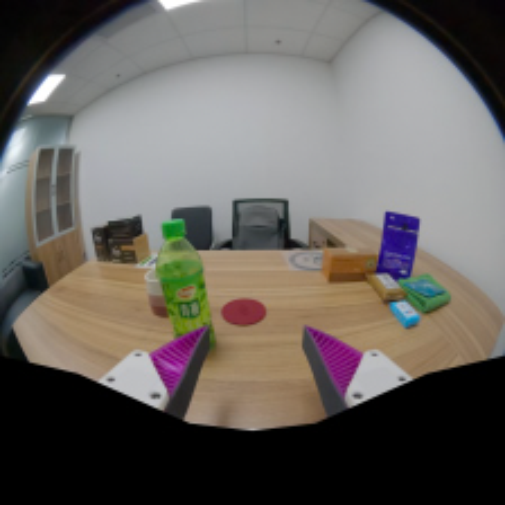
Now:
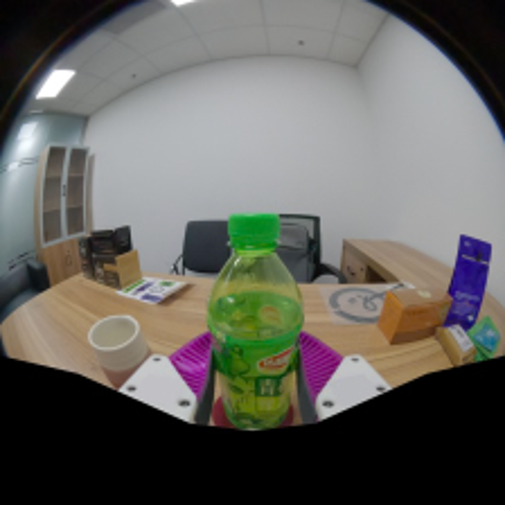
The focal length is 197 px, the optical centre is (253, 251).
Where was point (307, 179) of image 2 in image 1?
[278, 167]
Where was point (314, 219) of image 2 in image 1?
[283, 202]
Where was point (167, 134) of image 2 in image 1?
[151, 129]
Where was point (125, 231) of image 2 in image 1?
[137, 219]
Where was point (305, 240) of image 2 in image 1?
[276, 220]
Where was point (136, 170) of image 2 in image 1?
[121, 164]
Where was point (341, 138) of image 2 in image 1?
[309, 130]
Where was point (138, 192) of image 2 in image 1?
[124, 185]
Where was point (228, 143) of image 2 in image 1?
[207, 136]
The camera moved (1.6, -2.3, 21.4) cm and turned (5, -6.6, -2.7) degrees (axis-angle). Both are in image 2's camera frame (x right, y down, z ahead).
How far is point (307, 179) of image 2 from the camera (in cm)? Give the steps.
Match in image 1: (278, 167)
Lens distortion: too large to triangulate
Depth by eye ≈ 140.6 cm
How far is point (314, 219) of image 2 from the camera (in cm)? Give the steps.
Match in image 1: (283, 202)
Lens distortion: small
Corrected for the turn = (283, 202) rotated by (-5, 6.6, 2.7) degrees = (308, 221)
Parallax in x = 308 - 314 = -6 px, too small to triangulate
Depth by eye ≈ 119.5 cm
